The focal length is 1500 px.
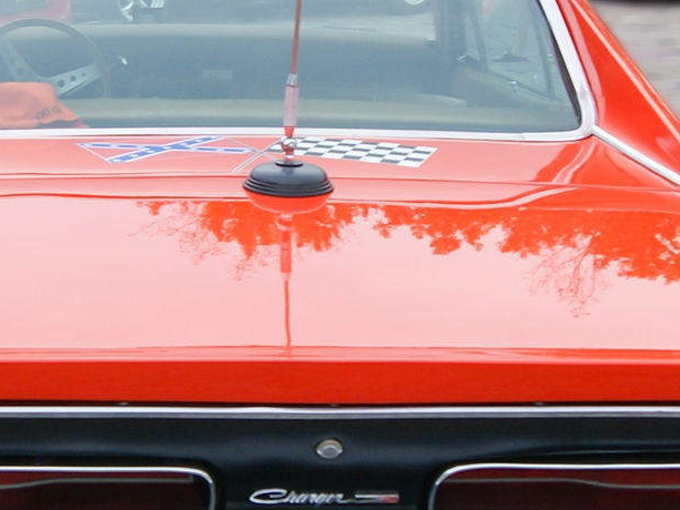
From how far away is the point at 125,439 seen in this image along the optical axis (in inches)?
78.8

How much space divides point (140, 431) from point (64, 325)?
18 cm

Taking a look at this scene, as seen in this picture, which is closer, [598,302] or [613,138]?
[598,302]

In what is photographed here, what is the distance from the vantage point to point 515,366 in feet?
6.58

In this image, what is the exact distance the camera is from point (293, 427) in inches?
79.1

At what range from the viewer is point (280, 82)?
3.07m

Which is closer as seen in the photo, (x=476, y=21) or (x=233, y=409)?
(x=233, y=409)

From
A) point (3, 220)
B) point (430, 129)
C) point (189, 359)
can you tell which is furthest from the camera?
point (430, 129)

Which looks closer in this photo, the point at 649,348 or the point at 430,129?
the point at 649,348

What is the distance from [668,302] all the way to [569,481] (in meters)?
0.32

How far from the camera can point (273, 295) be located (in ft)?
6.97

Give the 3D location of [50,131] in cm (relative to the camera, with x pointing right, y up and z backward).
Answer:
(-56, 24, -289)

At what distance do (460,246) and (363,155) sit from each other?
48cm

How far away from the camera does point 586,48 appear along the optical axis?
127 inches

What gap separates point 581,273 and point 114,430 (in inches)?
30.1

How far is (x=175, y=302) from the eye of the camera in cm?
210

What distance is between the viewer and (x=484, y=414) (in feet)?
6.65

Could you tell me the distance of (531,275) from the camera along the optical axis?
89.6 inches

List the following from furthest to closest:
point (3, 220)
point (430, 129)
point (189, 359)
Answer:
point (430, 129) → point (3, 220) → point (189, 359)

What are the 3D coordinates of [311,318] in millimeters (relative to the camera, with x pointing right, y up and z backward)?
(-40, -88, -2062)

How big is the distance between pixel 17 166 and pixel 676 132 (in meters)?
1.32

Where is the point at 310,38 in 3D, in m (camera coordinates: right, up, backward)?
(-0.06, 0.46, -3.16)

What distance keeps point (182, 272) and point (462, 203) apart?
0.59 meters
